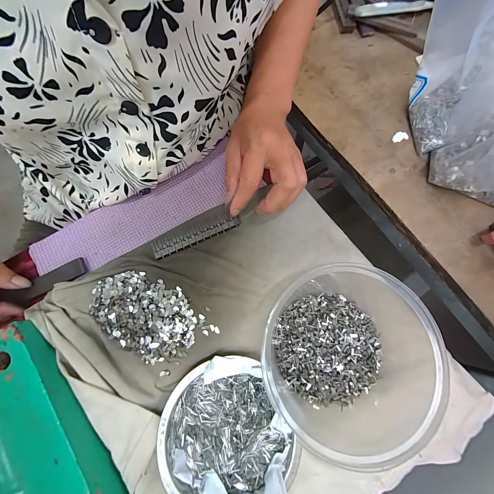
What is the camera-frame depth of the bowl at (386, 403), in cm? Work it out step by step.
Edges: (355, 263), (355, 471)
True size parallel to the image plane ≈ 18.5 cm
Apparent size = 471 − 263 = 208 px
Focal length ≈ 230 px
Depth = focal length × true size ÷ apparent size = 230 × 18.5 ÷ 208 = 20.5 cm
